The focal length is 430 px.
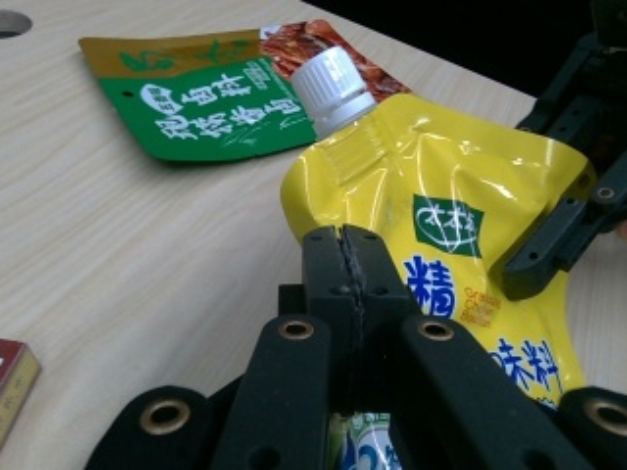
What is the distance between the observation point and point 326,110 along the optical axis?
13.7 centimetres

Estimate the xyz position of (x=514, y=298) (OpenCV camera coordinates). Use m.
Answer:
(0.074, 0.023, 0.158)

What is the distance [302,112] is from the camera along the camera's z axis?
310 mm

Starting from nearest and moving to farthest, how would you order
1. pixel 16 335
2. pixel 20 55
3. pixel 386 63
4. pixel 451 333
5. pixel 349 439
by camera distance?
pixel 451 333, pixel 349 439, pixel 16 335, pixel 20 55, pixel 386 63

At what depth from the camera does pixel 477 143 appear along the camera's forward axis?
16.4 cm

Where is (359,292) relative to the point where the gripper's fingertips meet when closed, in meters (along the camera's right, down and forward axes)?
(0.002, 0.004, -0.030)

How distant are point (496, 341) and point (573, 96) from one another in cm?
13.1

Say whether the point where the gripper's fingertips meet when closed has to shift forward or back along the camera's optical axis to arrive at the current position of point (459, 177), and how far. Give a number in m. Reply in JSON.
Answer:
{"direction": "forward", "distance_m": 0.037}

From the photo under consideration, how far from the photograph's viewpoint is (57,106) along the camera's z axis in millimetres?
273

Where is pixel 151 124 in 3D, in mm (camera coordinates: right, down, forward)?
(-101, -69, 261)

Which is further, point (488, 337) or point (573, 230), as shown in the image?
point (573, 230)

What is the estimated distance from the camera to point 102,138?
0.864ft

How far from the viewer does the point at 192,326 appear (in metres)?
0.197

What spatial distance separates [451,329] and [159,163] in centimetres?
23.0

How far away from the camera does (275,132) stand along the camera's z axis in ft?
0.956

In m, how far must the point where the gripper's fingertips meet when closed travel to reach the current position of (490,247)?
0.072

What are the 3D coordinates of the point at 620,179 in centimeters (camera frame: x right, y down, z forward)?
(11.5, -2.1, 16.2)

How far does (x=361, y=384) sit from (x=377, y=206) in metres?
0.061

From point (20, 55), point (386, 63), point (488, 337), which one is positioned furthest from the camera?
point (386, 63)

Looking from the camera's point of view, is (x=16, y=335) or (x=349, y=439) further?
(x=16, y=335)

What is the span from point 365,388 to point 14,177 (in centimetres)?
23.8

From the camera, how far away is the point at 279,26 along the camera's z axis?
0.392 metres

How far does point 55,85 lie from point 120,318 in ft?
0.631

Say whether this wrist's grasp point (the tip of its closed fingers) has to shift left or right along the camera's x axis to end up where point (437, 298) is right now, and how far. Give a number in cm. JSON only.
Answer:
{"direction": "right", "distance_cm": 2.9}

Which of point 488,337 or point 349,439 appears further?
point 488,337

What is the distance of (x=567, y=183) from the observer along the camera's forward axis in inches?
6.77

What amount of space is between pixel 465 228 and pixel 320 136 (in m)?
0.058
